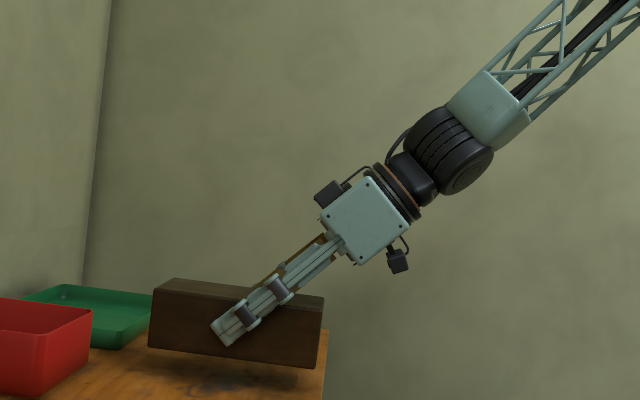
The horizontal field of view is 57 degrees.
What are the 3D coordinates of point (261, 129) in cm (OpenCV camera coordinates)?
(-11.5, -13.9, 116.7)

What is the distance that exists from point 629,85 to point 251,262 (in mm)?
808

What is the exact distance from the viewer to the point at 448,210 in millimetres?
1156

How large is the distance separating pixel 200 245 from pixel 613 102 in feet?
2.79

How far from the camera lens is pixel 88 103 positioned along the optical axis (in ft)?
3.69

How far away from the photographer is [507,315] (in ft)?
3.79

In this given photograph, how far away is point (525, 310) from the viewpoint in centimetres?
115.4

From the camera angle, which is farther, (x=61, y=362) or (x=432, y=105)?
(x=432, y=105)

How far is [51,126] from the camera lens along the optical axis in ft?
3.27

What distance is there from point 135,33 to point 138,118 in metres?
0.17

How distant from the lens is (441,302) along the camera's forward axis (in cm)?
116.1

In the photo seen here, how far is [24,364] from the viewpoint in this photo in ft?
2.03

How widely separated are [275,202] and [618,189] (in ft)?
2.18

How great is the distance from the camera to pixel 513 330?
115.7cm

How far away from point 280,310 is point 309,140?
512 millimetres

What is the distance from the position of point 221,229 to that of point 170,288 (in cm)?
44.7

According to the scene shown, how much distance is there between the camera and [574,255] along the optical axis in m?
1.15

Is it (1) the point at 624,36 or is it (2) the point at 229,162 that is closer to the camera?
(1) the point at 624,36

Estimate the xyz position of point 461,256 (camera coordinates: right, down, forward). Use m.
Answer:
(0.277, 0.111, 1.157)

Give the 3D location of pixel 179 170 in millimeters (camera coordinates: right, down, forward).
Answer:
(-280, -59, 1177)

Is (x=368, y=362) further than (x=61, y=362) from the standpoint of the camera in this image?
Yes
